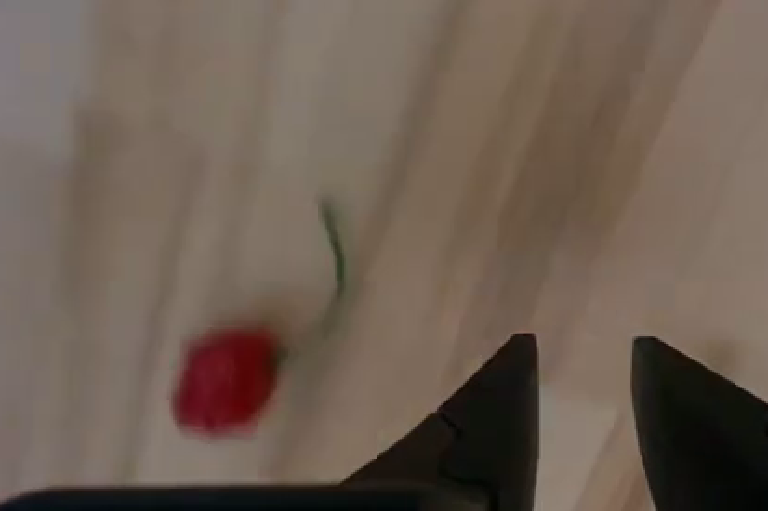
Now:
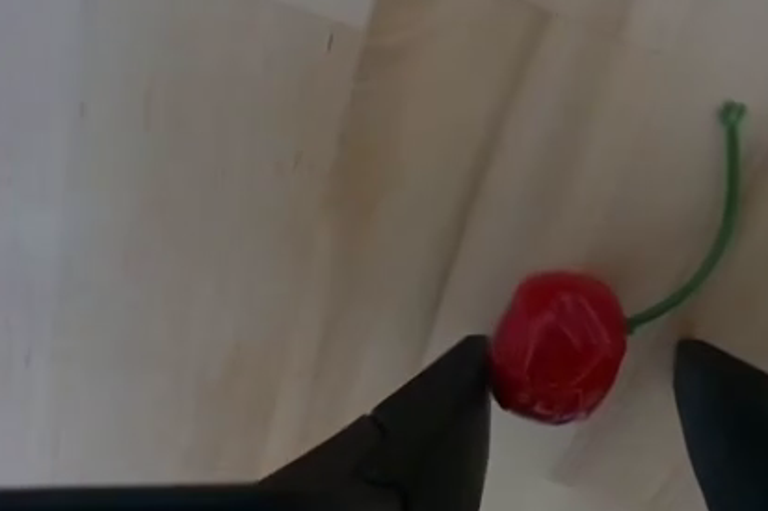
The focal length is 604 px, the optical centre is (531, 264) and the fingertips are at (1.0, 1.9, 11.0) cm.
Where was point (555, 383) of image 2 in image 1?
[222, 410]
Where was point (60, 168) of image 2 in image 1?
out of view
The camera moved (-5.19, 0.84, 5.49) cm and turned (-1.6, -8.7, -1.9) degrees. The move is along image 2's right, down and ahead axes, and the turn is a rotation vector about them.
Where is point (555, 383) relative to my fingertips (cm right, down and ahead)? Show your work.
In image 1: (222, 410)
Lens distortion: small
With the camera's turn undone = (222, 410) rotated by (1.6, 8.7, 1.9) degrees = (328, 376)
Parallax in x = 328 - 555 = -227 px
Pixels from centre = 328 - 531 = -203 px
Depth = (focal length * move right - pixels from centre * move ahead) / parallax = (604 * (-5.19) - (-203) * 5.49) / (-227) = (-3134.76 - (-1114.47)) / (-227) = -2020.29 / (-227) = 8.9 cm
Right of the camera = (x - centre x) * depth / focal length = (555 - 531) * 8.9 / 604 = 0.4 cm
Down from the camera = (y - centre y) * depth / focal length = (383 - 264) * 8.9 / 604 = 1.8 cm
Offset = (right, down, depth) - fingertips = (0.4, 1.8, 8.9) - (1.0, 1.9, 11.0) = (-0.6, -0.1, -2.1) cm
Between the fingers? yes
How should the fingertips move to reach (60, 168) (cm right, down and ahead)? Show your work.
In image 1: out of view, so can't triangulate
Estimated depth ≈ 10.7 cm
Right of the camera ≈ -8.5 cm
Down from the camera ≈ -1.7 cm
Offset = (right, down, depth) - fingertips = (-8.5, -1.7, 10.7) - (1.0, 1.9, 11.0) = (-9.5, -3.6, -0.3) cm
Between the fingers? no
